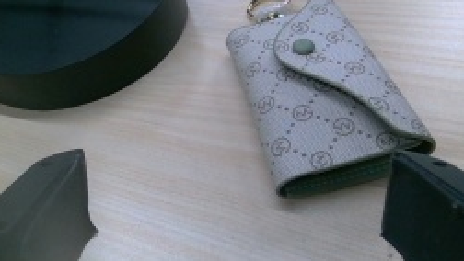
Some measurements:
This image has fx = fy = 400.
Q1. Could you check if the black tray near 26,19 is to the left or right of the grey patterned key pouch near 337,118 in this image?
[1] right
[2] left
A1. 2

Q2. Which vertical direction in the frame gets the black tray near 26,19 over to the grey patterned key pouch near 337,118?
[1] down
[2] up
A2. 1

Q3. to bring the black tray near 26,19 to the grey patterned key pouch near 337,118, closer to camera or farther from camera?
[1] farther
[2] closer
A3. 2

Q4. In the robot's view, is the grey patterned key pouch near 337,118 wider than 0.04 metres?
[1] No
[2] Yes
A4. 2

